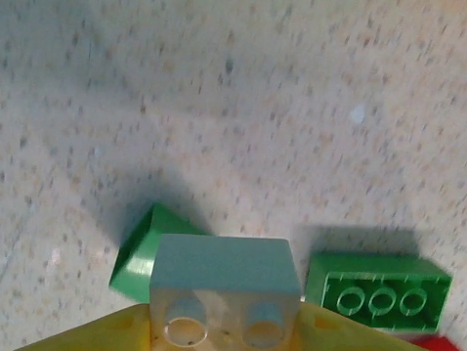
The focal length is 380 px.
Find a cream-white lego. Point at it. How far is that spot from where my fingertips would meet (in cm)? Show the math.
Where the fingertips would meet: at (221, 326), depth ≈ 9.3 cm
Cream-white lego: at (224, 312), depth ≈ 8.4 cm
Forward = object depth − fingertip depth = 8.4 − 9.3 = -0.9 cm
Right of the fingertips ≈ 0.1 cm
Down from the fingertips ≈ -0.6 cm
Straight-line distance = √(forward² + right² + down²) = √((-0.9)² + 0.1² + (-0.6)²) = 1.1 cm
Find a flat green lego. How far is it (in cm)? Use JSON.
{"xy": [379, 290], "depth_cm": 17.9}
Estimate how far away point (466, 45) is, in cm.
17.1
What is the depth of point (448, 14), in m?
0.166
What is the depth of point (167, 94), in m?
0.165
